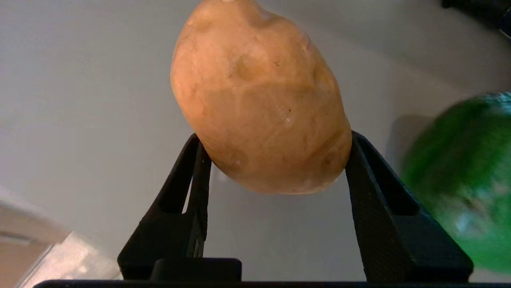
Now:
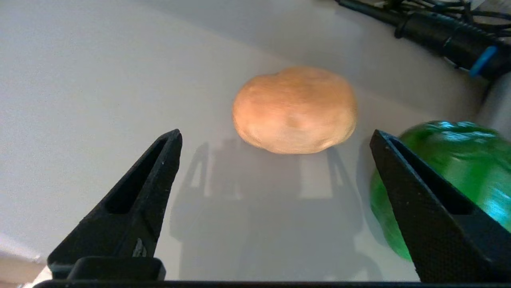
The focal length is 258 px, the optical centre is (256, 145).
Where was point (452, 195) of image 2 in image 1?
on the gripper
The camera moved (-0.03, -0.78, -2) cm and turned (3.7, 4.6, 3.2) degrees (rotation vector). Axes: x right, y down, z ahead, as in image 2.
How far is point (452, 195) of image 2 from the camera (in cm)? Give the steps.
In image 1: it moves with the camera, so can't triangulate
Depth ≈ 8.4 cm
